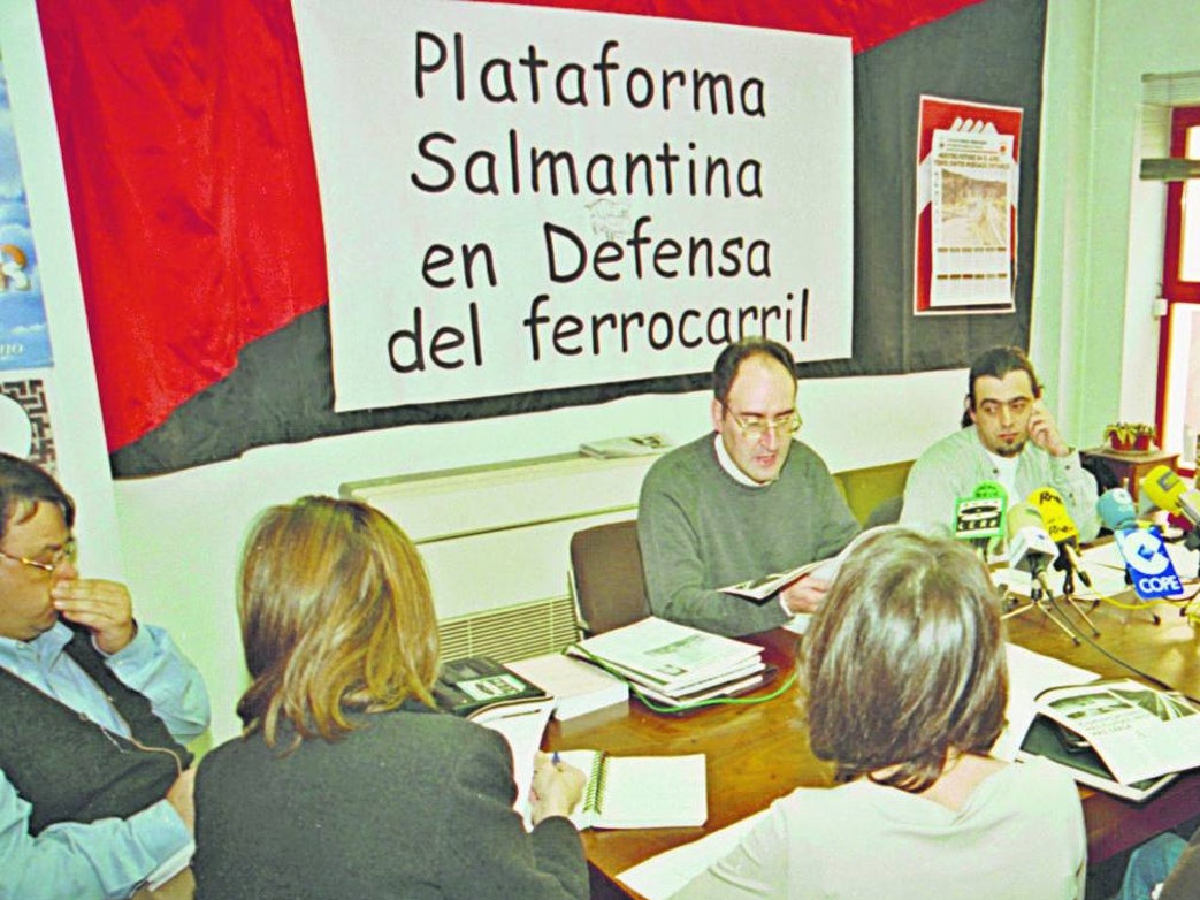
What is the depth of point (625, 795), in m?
1.700
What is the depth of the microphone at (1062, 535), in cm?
249.2
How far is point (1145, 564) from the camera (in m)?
2.480
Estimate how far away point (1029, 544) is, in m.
2.467
